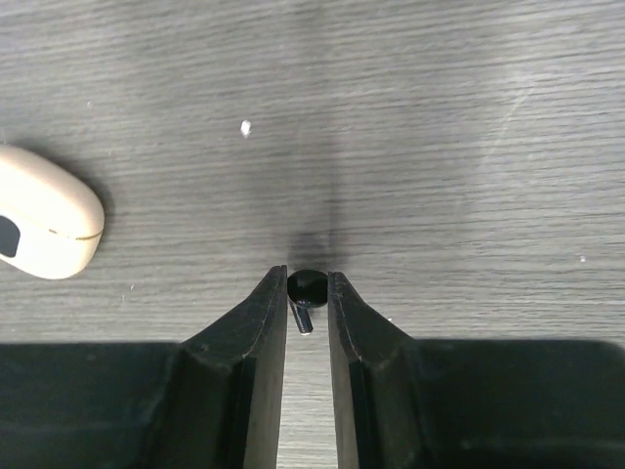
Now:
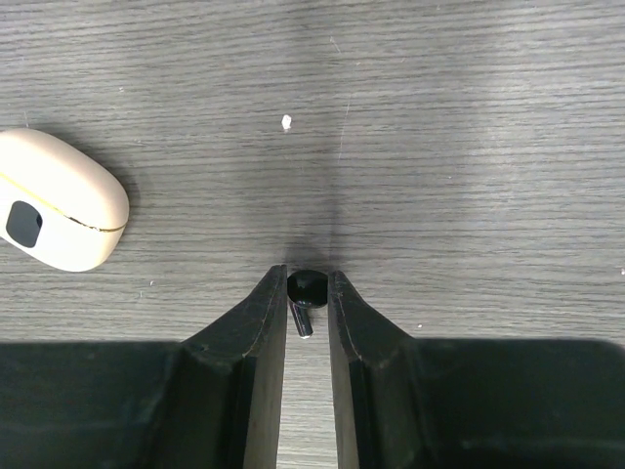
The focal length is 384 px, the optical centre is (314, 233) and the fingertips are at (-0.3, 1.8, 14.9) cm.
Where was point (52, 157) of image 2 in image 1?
[26, 172]
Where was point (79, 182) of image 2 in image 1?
[53, 194]
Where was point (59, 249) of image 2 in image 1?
[39, 259]
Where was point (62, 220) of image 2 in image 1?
[40, 231]
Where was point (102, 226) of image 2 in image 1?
[78, 234]
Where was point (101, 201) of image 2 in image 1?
[76, 211]
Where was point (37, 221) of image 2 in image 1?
[15, 233]
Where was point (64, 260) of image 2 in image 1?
[45, 268]
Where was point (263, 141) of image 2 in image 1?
[225, 146]
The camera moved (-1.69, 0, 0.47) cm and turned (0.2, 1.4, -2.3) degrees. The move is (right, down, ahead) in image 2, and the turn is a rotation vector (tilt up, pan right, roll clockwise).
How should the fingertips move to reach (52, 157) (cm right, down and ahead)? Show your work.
Match in image 1: (26, 172)
Lens distortion: small
With the camera's turn undone = (26, 172) rotated by (-0.2, -1.4, 2.3) degrees = (14, 160)
Disparity in x = 14 - 52 = -38 px
Pixels from centre = 14 - 314 = -300 px
Depth = (focal length * move right - pixels from centre * move ahead) / disparity = (384 * (-1.69) - (-300) * 0.47) / (-38) = (-648.96 - (-141)) / (-38) = -507.96 / (-38) = 13.4 cm
Right of the camera ≈ -9.3 cm
Down from the camera ≈ -2.7 cm
Offset = (right, down, depth) - fingertips = (-9.3, -2.7, 13.4) - (-0.3, 1.8, 14.9) = (-9.0, -4.5, -1.5) cm
Would closing now pinch that exact spot? no
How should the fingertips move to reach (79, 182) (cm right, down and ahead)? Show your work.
Match in image 1: (53, 194)
Lens distortion: small
With the camera's turn undone = (53, 194) rotated by (-0.2, -1.4, 2.3) degrees = (41, 184)
Disparity in x = 41 - 79 = -38 px
Pixels from centre = 41 - 314 = -273 px
Depth = (focal length * move right - pixels from centre * move ahead) / disparity = (384 * (-1.69) - (-273) * 0.47) / (-38) = (-648.96 - (-128.31)) / (-38) = -520.65 / (-38) = 13.7 cm
Right of the camera = (x - centre x) * depth / focal length = (79 - 314) * 13.7 / 384 = -8.4 cm
Down from the camera = (y - centre y) * depth / focal length = (182 - 233) * 13.7 / 384 = -1.8 cm
Offset = (right, down, depth) - fingertips = (-8.4, -1.8, 13.7) - (-0.3, 1.8, 14.9) = (-8.1, -3.6, -1.2) cm
Would closing now pinch that exact spot? no
